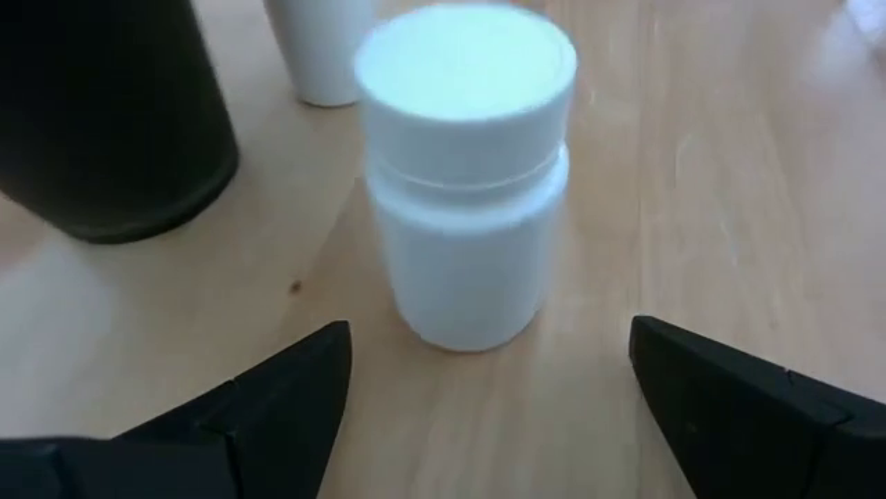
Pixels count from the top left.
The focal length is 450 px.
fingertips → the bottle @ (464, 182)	5.1 centimetres
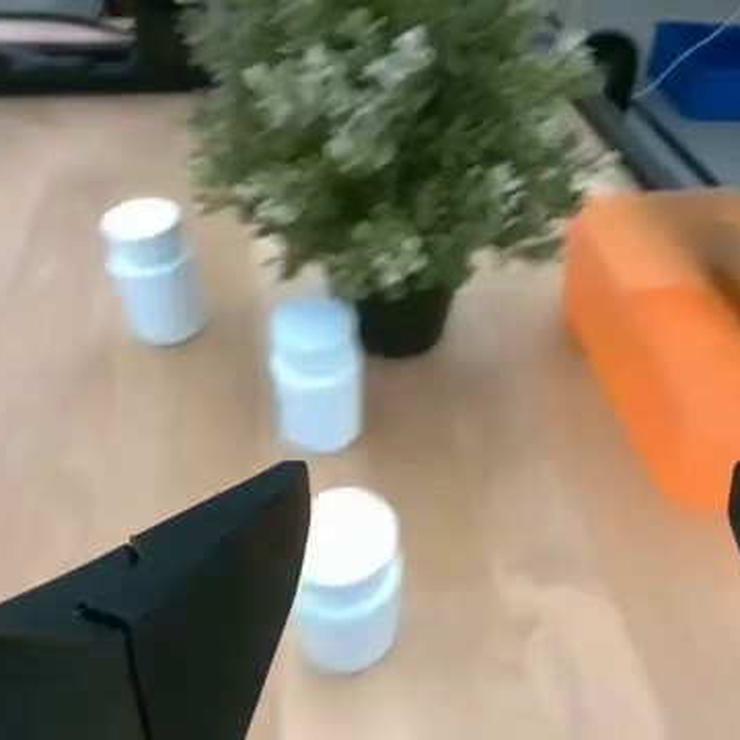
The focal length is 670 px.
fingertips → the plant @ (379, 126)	16.1 centimetres
